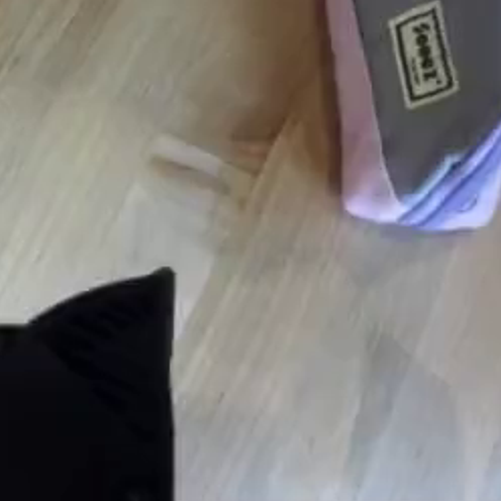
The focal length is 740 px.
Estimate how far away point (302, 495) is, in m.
0.291
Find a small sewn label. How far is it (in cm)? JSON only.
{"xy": [425, 67], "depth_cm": 28.2}
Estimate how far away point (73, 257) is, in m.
0.304
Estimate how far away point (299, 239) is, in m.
0.318
